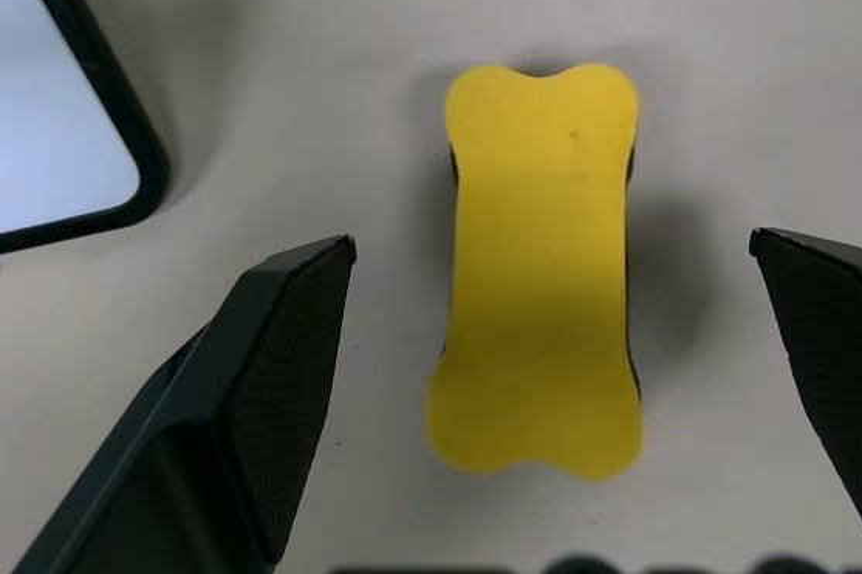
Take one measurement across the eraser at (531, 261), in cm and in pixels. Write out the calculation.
True span ≈ 6.5 cm
Edge pixels: (529, 75), (535, 461)
Span in pixels = sqrt((535 - 529)^2 + (461 - 75)^2) = 386 px
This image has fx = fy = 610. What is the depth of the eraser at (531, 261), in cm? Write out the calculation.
Depth = focal length * true span / span in pixels = 610 * 6.5 / 386 = 10.3 cm
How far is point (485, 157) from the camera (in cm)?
10.7
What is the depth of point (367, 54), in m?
0.127
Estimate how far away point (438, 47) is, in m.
0.126
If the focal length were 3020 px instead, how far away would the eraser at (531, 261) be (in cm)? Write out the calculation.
Depth = focal length * true span / span in pixels = 3020 * 6.5 / 386 = 50.9 cm
